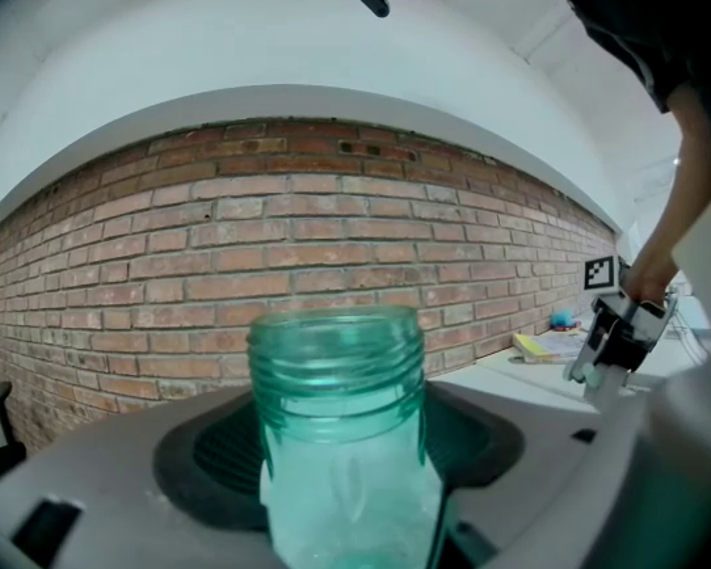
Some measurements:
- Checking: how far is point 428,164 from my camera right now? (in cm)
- 52.7 cm
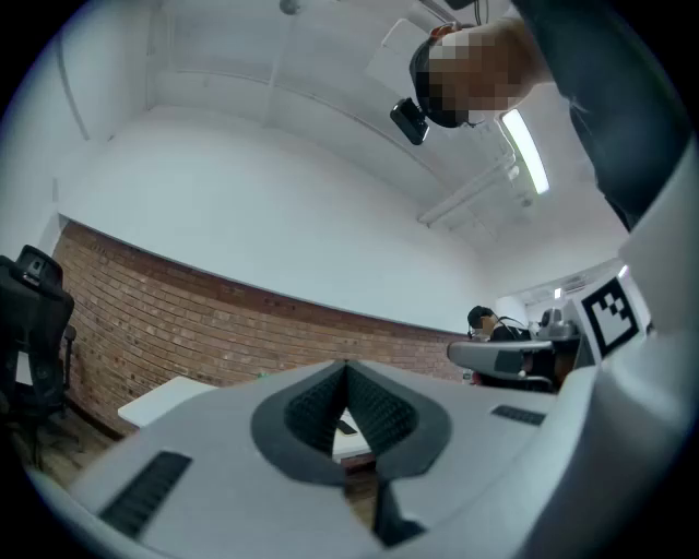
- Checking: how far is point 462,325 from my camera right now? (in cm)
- 184.6 cm
